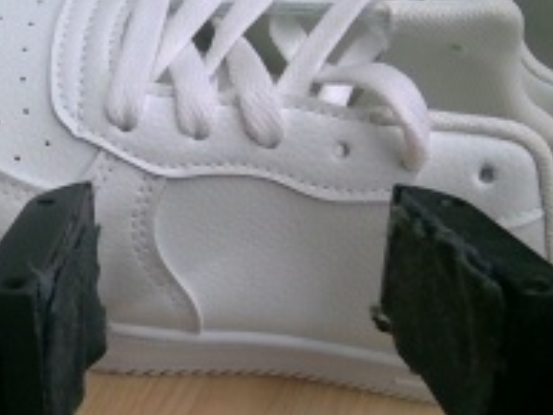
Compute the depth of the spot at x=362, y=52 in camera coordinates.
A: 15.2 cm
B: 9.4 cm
A: 15.2 cm
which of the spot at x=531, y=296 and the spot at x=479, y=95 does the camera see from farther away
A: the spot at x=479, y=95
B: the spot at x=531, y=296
A: the spot at x=479, y=95
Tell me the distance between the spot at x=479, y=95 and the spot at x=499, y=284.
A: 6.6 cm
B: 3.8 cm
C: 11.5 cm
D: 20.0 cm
C: 11.5 cm
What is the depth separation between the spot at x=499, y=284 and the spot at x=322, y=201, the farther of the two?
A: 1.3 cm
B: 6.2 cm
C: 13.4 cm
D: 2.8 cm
B: 6.2 cm
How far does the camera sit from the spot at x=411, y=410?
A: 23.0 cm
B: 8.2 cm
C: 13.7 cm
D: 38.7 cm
A: 23.0 cm
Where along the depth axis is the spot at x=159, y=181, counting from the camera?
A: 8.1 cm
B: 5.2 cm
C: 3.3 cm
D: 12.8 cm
D: 12.8 cm
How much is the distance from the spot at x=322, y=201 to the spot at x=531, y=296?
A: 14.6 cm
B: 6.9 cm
B: 6.9 cm
